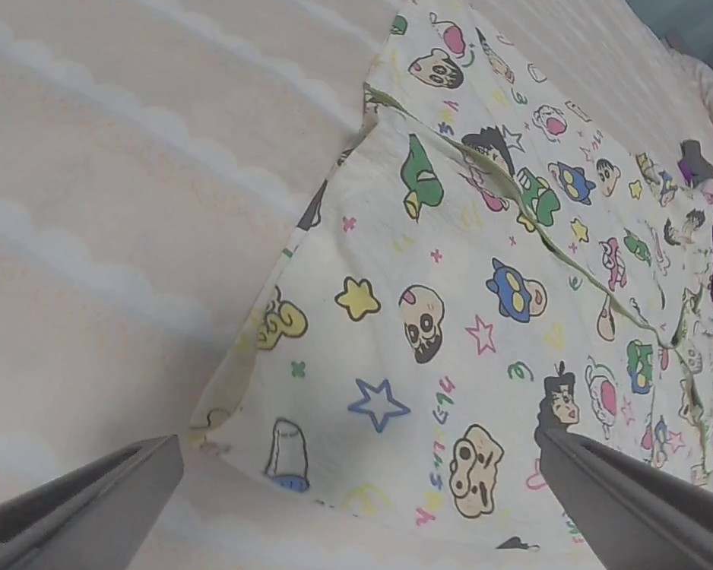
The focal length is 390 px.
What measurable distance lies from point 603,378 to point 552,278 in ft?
0.312

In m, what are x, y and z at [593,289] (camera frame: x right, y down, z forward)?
(0.197, 0.006, 0.301)

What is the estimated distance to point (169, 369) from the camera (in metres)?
0.154

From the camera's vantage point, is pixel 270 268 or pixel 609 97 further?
pixel 609 97

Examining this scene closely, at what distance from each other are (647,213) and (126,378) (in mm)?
525

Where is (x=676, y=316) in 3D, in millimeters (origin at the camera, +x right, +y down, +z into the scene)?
(369, 44, 381)

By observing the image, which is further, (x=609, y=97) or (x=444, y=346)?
(x=609, y=97)

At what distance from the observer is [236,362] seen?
0.535 feet

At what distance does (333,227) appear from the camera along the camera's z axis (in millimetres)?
204

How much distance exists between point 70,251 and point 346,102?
0.180m

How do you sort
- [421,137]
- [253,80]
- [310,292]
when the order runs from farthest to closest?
[421,137], [253,80], [310,292]

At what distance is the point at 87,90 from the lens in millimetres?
160

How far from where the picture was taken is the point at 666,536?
46 mm

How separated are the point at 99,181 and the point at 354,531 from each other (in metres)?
0.198

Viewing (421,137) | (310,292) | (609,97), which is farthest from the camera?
(609,97)

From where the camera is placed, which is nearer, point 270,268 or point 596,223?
point 270,268

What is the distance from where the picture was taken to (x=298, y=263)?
0.617ft

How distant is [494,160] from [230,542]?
0.277 m

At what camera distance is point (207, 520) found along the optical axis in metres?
0.145

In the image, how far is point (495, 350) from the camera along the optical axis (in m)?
0.235

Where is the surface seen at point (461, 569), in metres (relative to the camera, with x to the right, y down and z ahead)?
(0.058, 0.160, 0.192)

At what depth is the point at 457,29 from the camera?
30.8cm

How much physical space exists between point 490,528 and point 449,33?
0.372 metres
